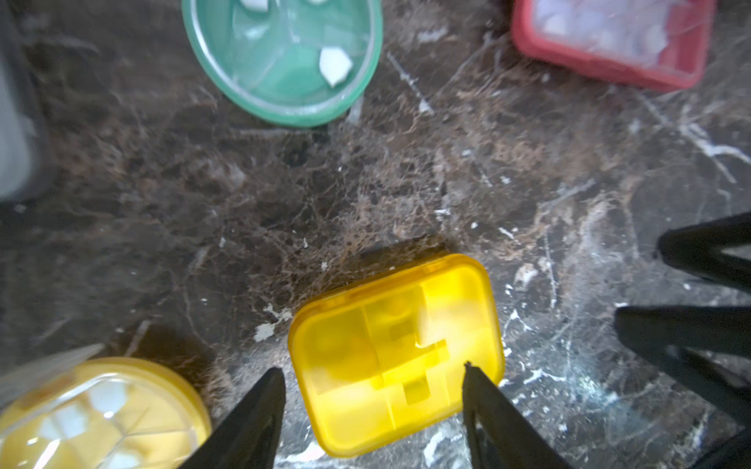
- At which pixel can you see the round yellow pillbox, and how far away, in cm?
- (102, 415), 11.1 centimeters
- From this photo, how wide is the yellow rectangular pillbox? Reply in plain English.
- roughly 9.6 centimeters
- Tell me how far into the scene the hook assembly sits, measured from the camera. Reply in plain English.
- I can't see the hook assembly here.
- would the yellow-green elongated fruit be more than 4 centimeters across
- I don't see any yellow-green elongated fruit in this image.
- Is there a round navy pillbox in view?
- No.
